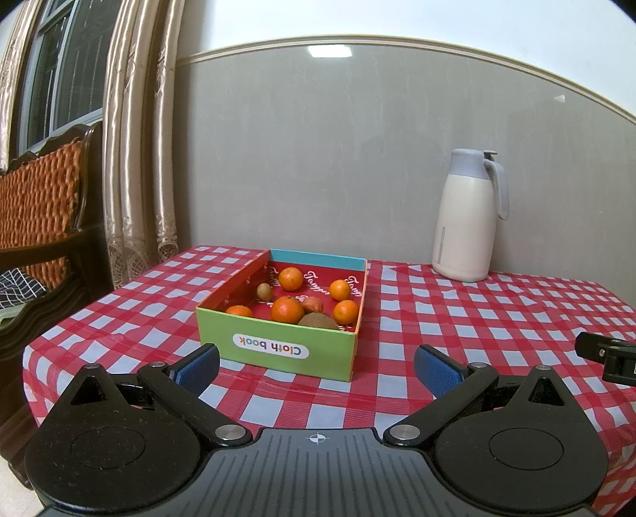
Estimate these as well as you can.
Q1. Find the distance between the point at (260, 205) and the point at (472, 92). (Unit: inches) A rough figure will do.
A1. 23 in

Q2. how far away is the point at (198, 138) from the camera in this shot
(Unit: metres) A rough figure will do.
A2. 0.69 m

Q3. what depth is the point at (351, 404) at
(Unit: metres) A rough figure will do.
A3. 0.25 m

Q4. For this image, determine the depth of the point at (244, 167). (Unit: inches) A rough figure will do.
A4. 27 in

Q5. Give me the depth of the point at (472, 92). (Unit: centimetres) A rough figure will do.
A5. 53 cm

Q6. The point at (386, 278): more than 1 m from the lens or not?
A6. no

